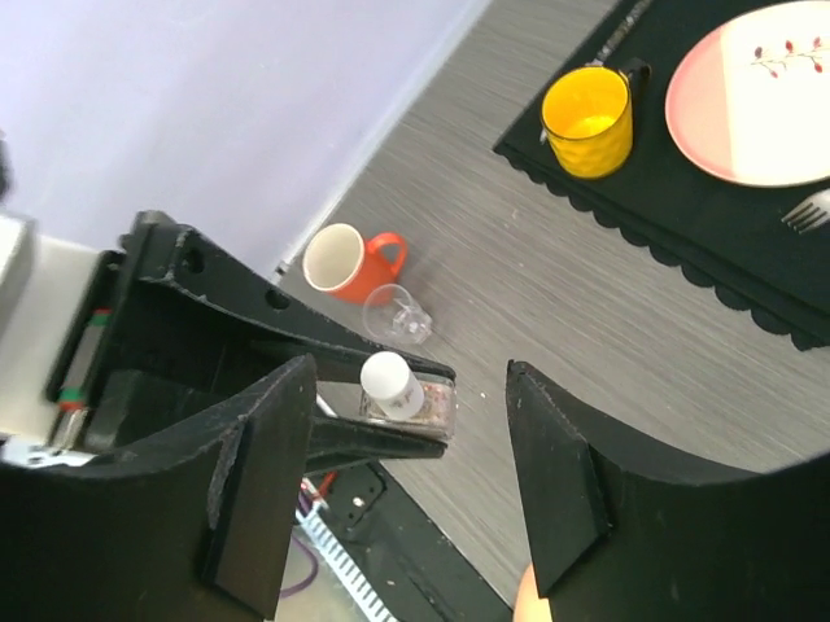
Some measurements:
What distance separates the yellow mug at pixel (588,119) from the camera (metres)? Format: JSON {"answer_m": 0.57}
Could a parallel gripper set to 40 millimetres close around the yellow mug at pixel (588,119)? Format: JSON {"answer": false}
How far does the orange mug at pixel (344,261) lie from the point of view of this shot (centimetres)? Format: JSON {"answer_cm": 62}
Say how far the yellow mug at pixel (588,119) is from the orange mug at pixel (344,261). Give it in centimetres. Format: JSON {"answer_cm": 33}
